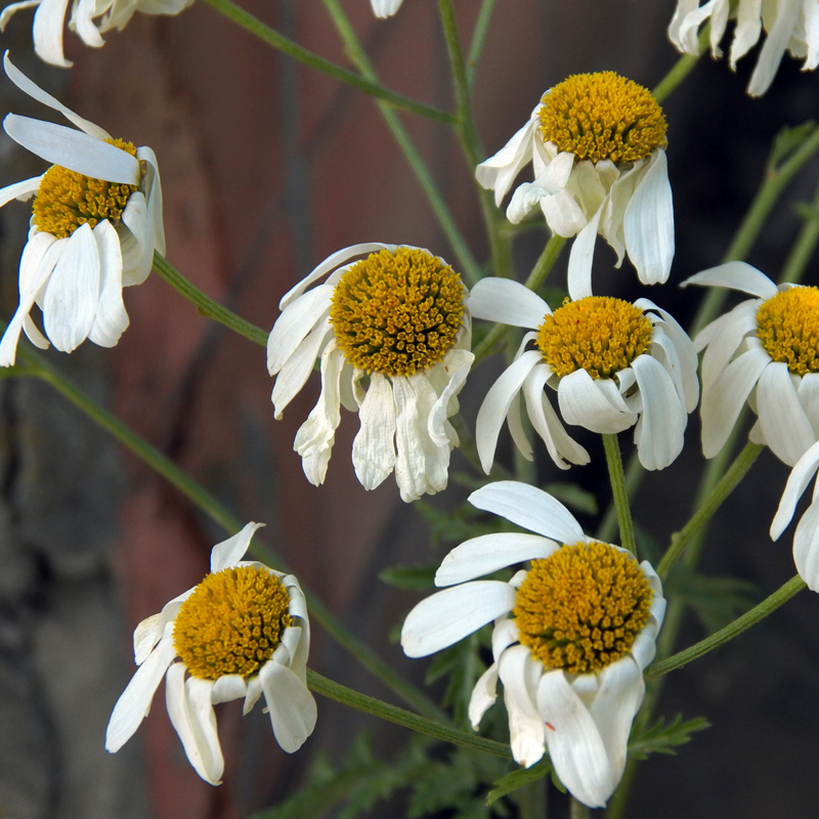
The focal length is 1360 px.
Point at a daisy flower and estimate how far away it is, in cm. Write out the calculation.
Pixel: (551, 636)
Edges: (489, 485), (614, 788)
Size in pixels = sqrt((614 - 489)**2 + (788 - 485)**2) = 328 px
Actual size ~ 2.2 cm
Depth = focal length * actual size / size in pixels = 1360 * 2.2 / 328 = 9.1 cm
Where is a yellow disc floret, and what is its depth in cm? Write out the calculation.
Pixel: (396, 311)
Edges: (336, 342), (460, 279)
Size in pixels = sqrt((460 - 336)**2 + (342 - 279)**2) = 139 px
Actual size ~ 1.0 cm
Depth = focal length * actual size / size in pixels = 1360 * 1.0 / 139 = 9.8 cm
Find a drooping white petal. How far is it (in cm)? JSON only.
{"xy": [573, 741], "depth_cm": 8.9}
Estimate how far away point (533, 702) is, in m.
0.091
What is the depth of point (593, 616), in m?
0.091
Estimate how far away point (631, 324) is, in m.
0.099
